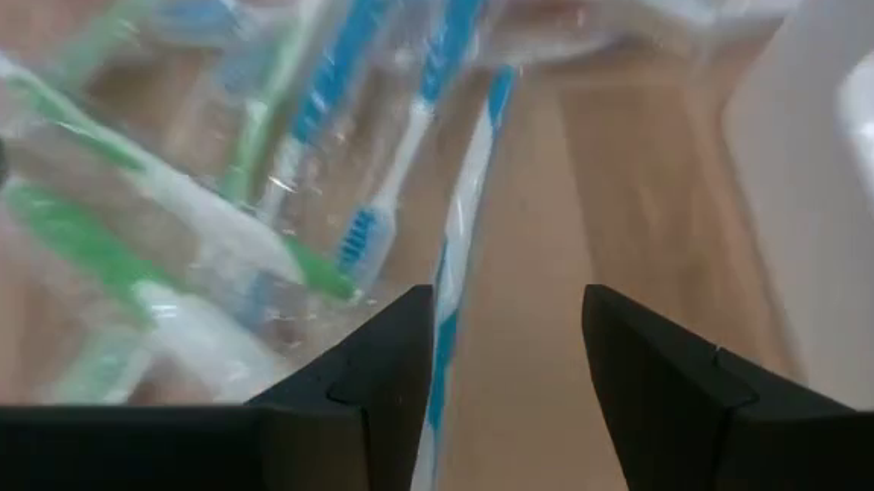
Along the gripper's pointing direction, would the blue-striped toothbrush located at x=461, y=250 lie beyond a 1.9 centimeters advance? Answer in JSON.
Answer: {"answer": true}
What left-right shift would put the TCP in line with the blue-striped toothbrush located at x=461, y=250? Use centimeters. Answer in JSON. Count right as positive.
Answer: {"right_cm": -1.3}
